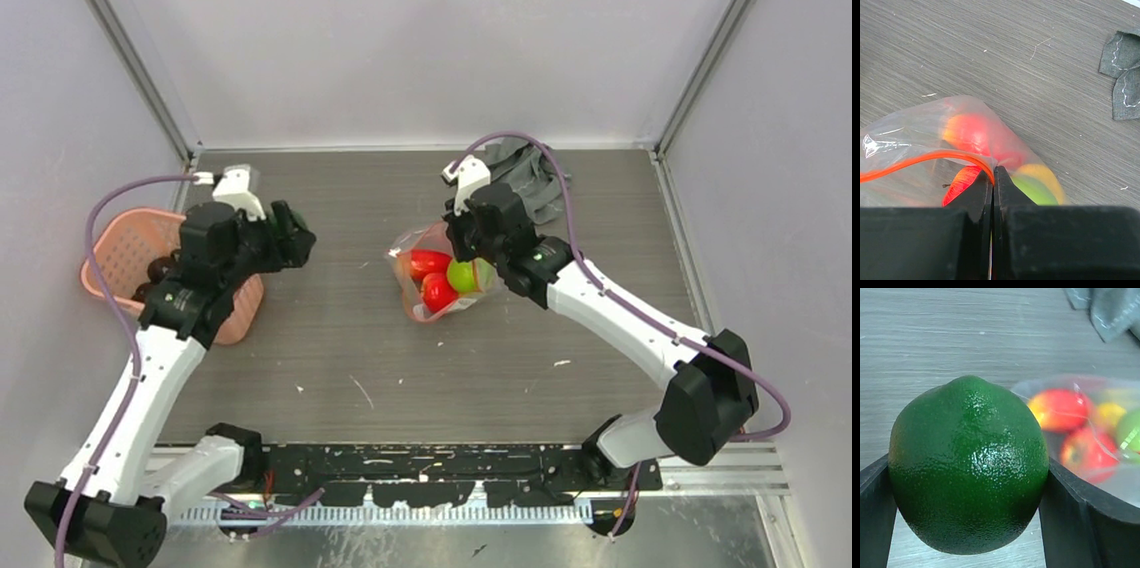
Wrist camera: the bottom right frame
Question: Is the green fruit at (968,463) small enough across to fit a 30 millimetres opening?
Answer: nope

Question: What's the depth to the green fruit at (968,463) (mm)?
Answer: approximately 100 millimetres

